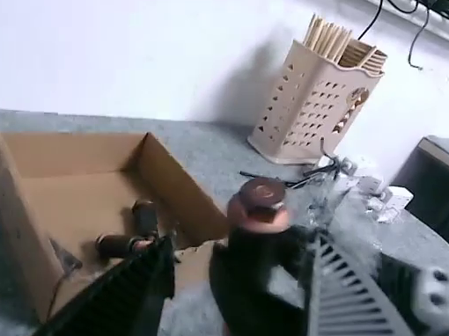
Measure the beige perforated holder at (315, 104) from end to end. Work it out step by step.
Actual size ≈ 15.3 cm
Opposite edges: (288, 163), (335, 64)
Size in pixels = √((335 - 288)² + (163 - 64)²) = 110 px
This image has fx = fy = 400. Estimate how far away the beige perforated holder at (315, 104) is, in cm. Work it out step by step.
Depth = focal length × actual size / size in pixels = 400 × 15.3 / 110 = 55.6 cm
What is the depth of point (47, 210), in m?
0.335
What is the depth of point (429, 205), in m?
1.209
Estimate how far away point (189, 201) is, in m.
0.366
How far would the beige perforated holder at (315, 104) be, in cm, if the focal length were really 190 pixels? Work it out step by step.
Depth = focal length × actual size / size in pixels = 190 × 15.3 / 110 = 26.4 cm
